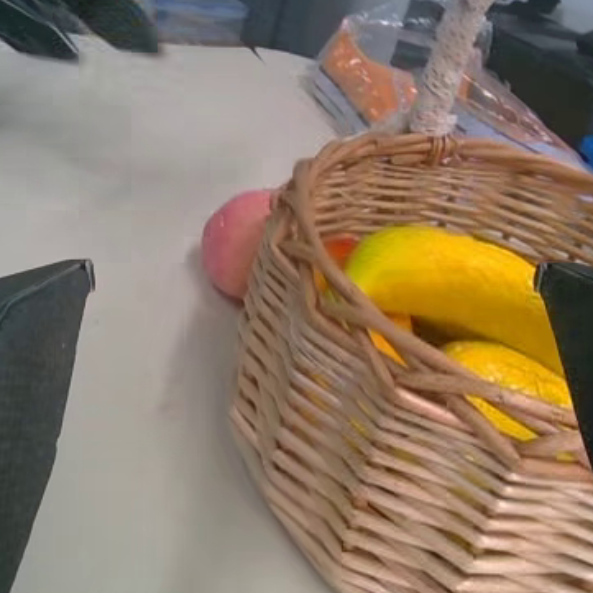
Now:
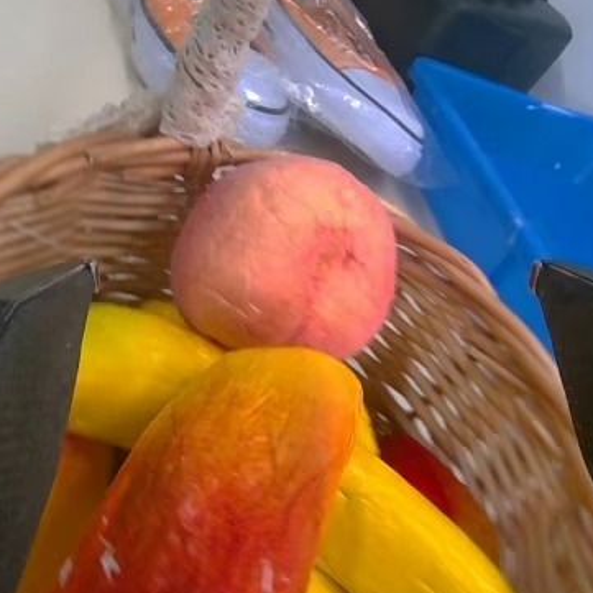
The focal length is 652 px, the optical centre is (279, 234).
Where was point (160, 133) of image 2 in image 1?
[411, 131]
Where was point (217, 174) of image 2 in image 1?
[446, 162]
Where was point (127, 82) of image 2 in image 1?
hidden
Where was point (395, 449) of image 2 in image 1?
out of view
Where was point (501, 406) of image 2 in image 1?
out of view
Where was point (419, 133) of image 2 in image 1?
out of view
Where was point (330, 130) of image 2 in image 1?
hidden
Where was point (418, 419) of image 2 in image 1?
out of view
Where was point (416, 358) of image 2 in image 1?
out of view
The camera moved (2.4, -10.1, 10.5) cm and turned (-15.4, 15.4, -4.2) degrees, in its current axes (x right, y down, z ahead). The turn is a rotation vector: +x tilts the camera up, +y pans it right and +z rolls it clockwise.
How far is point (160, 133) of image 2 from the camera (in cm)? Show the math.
Match in image 1: (411, 131)
Lens distortion: small
Corrected for the turn = (411, 131) rotated by (15.4, -15.4, 4.2) degrees = (251, -54)
Parallax in y = -54 - 133 = -187 px
Pixels from centre = -54 - 234 = -288 px
Depth = (focal length * move down - pixels from centre * move ahead) / parallax = (652 * (-10.1) - (-288) * 10.5) / (-187) = (-6585.2 - (-3024)) / (-187) = -3561.2 / (-187) = 19.0 cm
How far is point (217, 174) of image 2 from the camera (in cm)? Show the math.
Match in image 1: (446, 162)
Lens distortion: small
Corrected for the turn = (446, 162) rotated by (15.4, -15.4, 4.2) degrees = (283, -14)
Parallax in y = -14 - 174 = -188 px
Pixels from centre = -14 - 234 = -248 px
Depth = (focal length * move down - pixels from centre * move ahead) / parallax = (652 * (-10.1) - (-248) * 10.5) / (-188) = (-6585.2 - (-2604)) / (-188) = -3981.2 / (-188) = 21.2 cm
